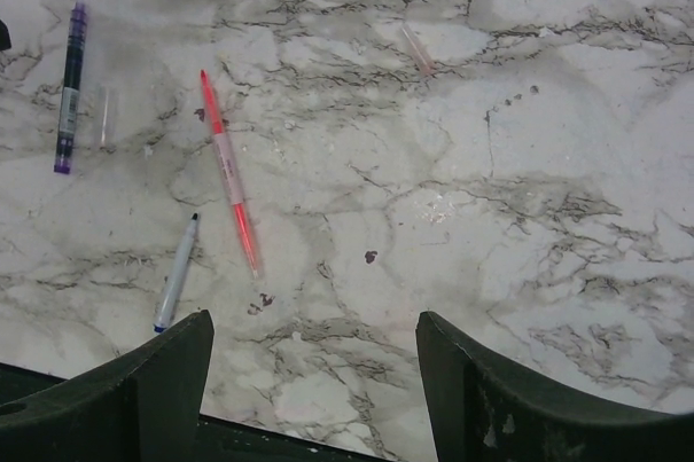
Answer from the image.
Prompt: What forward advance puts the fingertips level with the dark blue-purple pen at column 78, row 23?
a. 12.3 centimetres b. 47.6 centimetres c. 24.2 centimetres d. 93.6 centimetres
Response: c.

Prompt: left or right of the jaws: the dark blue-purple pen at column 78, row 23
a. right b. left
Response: b.

